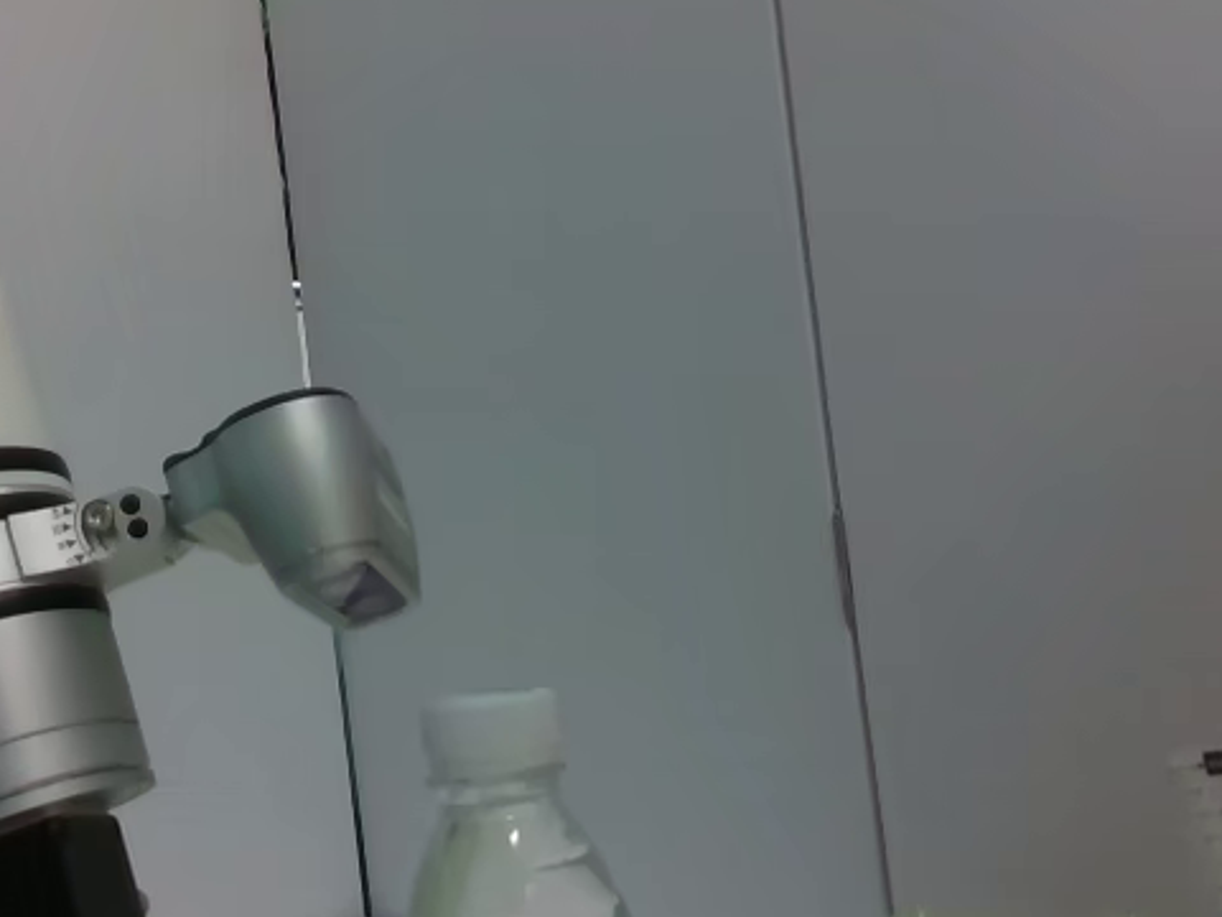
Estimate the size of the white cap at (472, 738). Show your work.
True size ~ 3.0 cm
Edges: (426, 743), (558, 730)
Size in pixels = sqrt((558 - 426)**2 + (743 - 730)**2) = 133 px
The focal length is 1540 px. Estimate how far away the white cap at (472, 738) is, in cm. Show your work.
Depth = focal length * true size / size in pixels = 1540 * 3.0 / 133 = 34.7 cm
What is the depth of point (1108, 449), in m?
0.54
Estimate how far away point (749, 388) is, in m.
0.66
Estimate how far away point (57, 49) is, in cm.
86.7
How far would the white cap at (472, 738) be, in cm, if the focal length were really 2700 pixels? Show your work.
Depth = focal length * true size / size in pixels = 2700 * 3.0 / 133 = 60.9 cm
